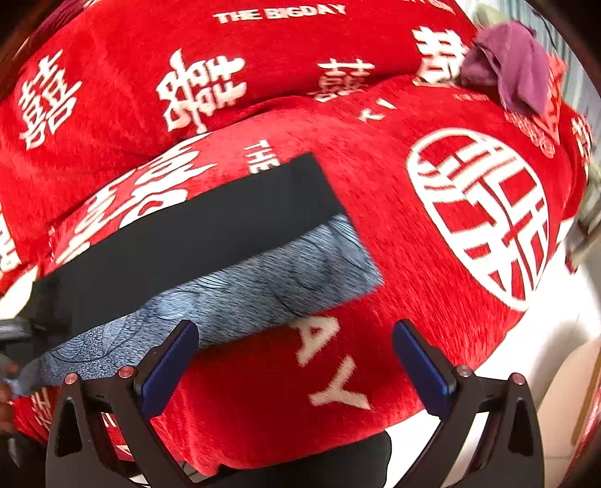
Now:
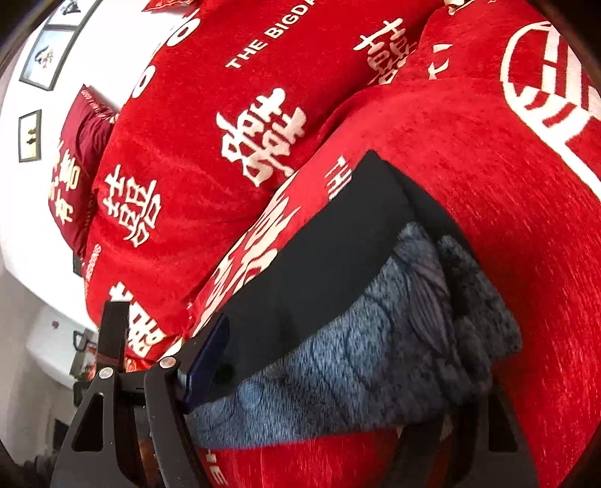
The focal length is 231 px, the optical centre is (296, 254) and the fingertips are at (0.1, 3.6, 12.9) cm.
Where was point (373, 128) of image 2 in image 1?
[300, 132]
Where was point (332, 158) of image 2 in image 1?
[254, 137]
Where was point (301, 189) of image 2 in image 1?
[216, 149]
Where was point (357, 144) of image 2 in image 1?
[282, 137]
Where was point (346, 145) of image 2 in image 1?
[270, 132]
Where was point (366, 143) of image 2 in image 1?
[290, 140]
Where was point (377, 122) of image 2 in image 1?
[304, 129]
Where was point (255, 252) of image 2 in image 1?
[155, 188]
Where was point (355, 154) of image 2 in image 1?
[279, 143]
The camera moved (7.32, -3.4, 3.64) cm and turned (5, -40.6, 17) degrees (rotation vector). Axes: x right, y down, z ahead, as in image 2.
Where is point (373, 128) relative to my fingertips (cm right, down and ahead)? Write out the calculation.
Same point in image 1: (300, 132)
Lens distortion: too large to triangulate
Depth by eye ≈ 25.3 cm
Right of the camera ≈ 9.9 cm
Down from the camera ≈ -16.2 cm
From the fingertips = (right, down, depth) - fingertips = (9.9, -16.2, 25.3) - (0.1, 3.6, 12.9) = (9.8, -19.8, 12.4) cm
Would closing now pinch that exact spot? no
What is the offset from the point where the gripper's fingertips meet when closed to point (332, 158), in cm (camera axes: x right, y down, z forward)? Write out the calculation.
Same point in image 1: (254, 137)
Lens distortion: too large to triangulate
Depth by eye ≈ 31.0 cm
Right of the camera ≈ 5.1 cm
Down from the camera ≈ -13.8 cm
From the fingertips = (right, down, depth) - fingertips = (5.1, -13.8, 31.0) - (0.1, 3.6, 12.9) = (5.0, -17.4, 18.1) cm
Would closing now pinch that exact spot? no
